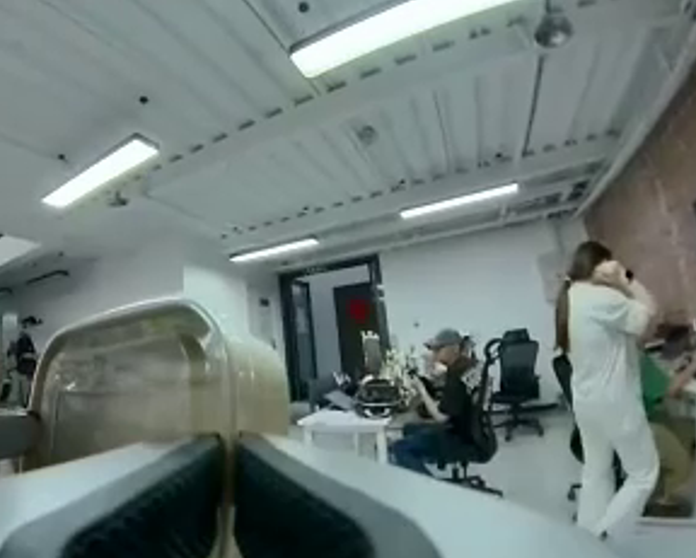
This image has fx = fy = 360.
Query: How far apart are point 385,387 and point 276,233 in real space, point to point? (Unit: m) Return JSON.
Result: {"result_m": 2.634}
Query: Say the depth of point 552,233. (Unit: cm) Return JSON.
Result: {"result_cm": 475.8}
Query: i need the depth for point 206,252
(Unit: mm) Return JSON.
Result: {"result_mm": 4389}
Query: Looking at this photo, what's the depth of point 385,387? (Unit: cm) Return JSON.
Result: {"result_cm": 270.5}
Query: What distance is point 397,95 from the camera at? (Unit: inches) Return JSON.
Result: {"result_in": 86.2}
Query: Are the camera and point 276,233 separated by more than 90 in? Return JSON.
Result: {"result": true}
